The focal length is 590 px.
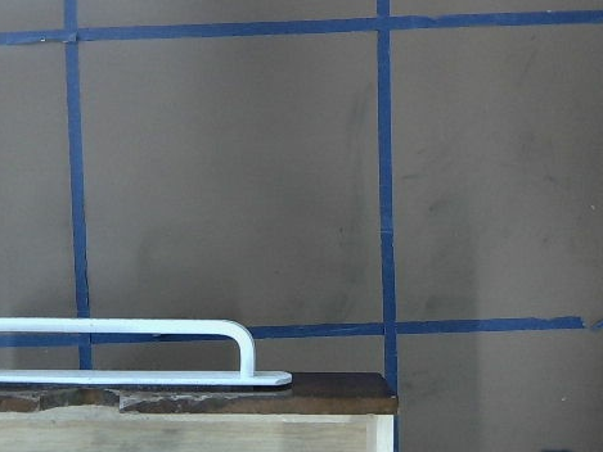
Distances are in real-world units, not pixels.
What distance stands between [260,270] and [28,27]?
0.263m

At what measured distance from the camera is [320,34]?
1.540 feet

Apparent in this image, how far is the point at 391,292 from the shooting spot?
474 mm

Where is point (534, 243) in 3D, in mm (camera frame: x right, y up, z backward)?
(185, -14, -471)

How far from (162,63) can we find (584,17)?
0.332 meters

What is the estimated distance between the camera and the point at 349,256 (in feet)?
1.553

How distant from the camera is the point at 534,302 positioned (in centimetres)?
47.2

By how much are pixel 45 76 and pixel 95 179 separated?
89 millimetres

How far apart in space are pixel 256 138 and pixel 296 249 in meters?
0.094

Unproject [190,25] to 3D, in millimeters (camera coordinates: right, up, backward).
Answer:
(-86, 157, -471)

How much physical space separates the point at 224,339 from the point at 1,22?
305mm

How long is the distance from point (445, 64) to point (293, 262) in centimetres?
19.6

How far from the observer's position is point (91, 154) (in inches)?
18.69

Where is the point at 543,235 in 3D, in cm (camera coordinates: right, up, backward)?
(19.3, -0.8, -47.0)

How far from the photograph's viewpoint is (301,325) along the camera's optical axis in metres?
0.476

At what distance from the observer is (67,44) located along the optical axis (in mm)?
473

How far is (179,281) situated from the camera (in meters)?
0.477

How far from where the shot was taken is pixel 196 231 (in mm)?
475
